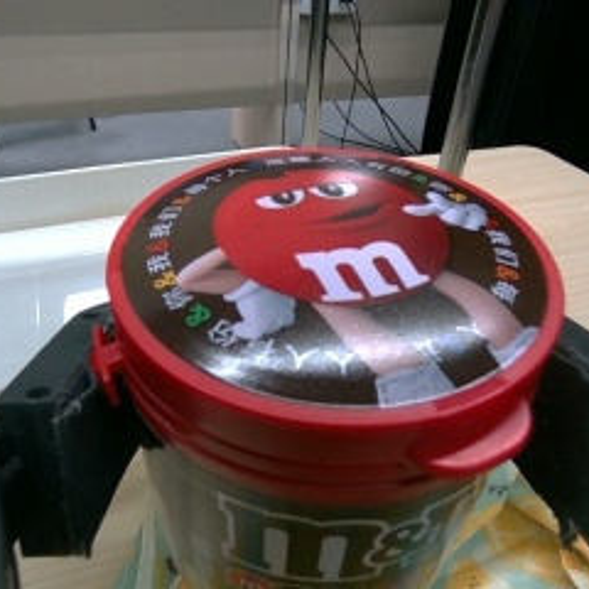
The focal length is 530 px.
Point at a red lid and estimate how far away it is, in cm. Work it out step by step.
Location: (337, 288)
Edges: (111, 303), (557, 330)
Span in the image = sqrt((557 - 111)^2 + (330 - 303)^2) = 447 px
Physical span: about 5.7 cm
Depth = focal length * physical span / span in the image = 530 * 5.7 / 447 = 6.8 cm
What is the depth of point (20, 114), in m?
1.607
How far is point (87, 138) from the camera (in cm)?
233.2
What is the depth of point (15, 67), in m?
1.525
